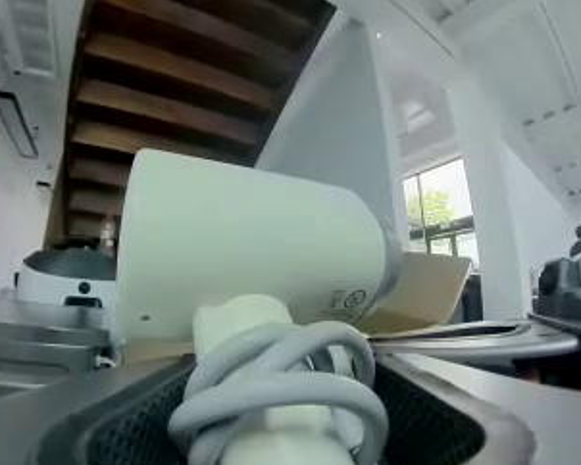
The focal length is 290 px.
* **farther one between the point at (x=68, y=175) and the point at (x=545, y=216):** The point at (x=545, y=216).
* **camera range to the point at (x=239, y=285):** 9 cm.
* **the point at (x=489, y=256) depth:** 147 cm.
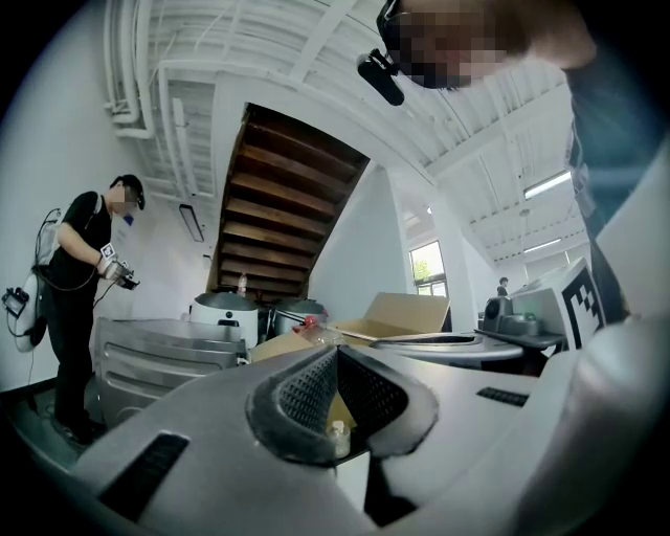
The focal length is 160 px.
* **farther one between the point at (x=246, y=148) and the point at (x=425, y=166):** The point at (x=425, y=166).
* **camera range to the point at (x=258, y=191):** 134 cm.
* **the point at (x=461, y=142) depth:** 116 cm.
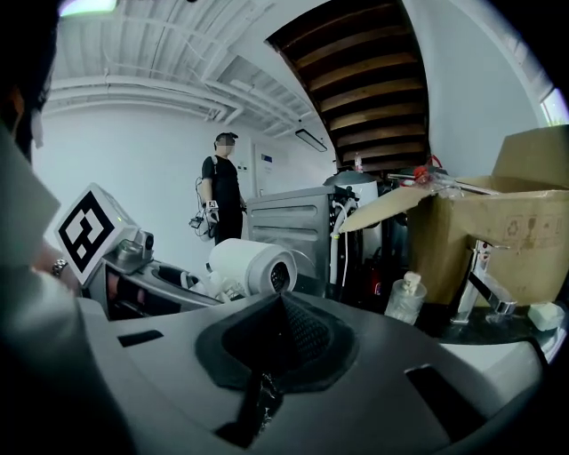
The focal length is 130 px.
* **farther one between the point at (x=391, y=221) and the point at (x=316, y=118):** The point at (x=316, y=118).
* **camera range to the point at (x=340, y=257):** 49 cm.
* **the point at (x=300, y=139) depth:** 303 cm.
